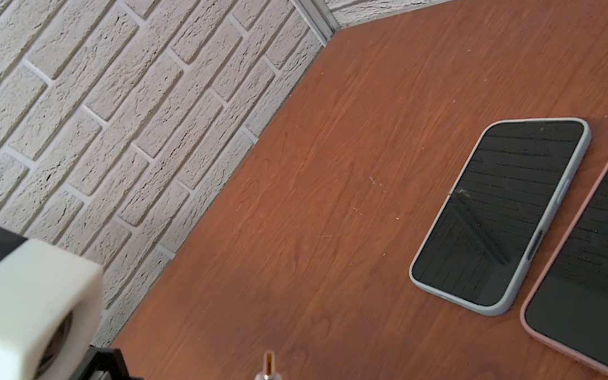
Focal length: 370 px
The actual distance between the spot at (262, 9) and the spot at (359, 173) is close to 42cm.
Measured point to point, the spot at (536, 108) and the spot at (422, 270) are 16cm apart.
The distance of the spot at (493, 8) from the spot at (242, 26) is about 41cm.
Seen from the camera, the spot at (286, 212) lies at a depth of 49cm.
